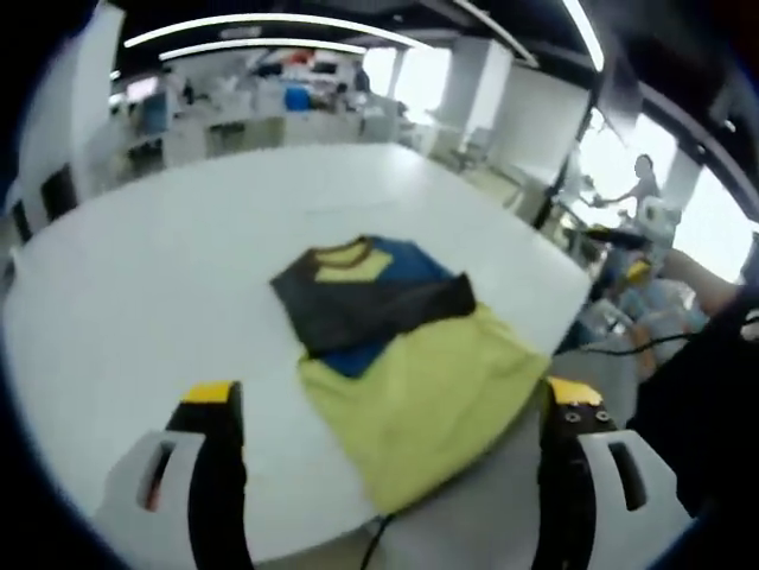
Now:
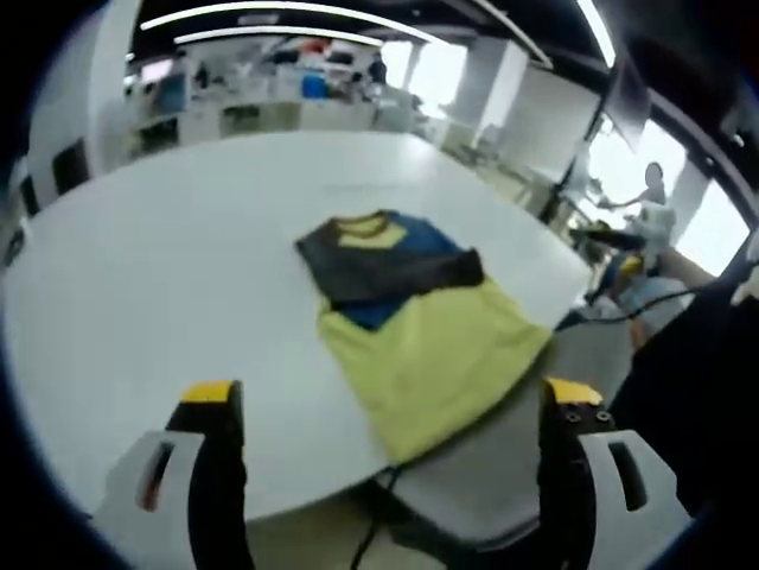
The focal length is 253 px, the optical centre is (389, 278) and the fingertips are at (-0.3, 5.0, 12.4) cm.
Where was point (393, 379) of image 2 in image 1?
[380, 429]
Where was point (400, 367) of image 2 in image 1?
[387, 415]
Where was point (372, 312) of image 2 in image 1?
[355, 358]
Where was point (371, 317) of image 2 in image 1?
[354, 363]
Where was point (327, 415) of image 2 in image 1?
[311, 470]
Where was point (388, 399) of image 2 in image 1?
[375, 451]
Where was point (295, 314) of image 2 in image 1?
[273, 362]
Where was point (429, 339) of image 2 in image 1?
[418, 380]
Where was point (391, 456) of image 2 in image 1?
[379, 508]
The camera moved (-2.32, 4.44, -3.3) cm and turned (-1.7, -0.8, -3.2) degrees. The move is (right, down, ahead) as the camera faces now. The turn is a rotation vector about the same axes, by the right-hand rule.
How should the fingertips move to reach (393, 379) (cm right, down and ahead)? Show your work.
Match in image 1: (380, 429)
Lens distortion: too large to triangulate
Estimated depth ≈ 29.4 cm
Right of the camera ≈ 0.5 cm
Down from the camera ≈ 12.4 cm
Offset = (right, down, depth) - fingertips = (0.5, 12.4, 29.4) - (-0.3, 5.0, 12.4) = (0.8, 7.4, 17.0) cm
Between the fingers? no
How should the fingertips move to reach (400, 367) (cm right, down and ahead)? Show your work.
Match in image 1: (387, 415)
Lens distortion: too large to triangulate
Estimated depth ≈ 30.9 cm
Right of the camera ≈ 1.4 cm
Down from the camera ≈ 11.4 cm
Offset = (right, down, depth) - fingertips = (1.4, 11.4, 30.9) - (-0.3, 5.0, 12.4) = (1.7, 6.4, 18.5) cm
Between the fingers? no
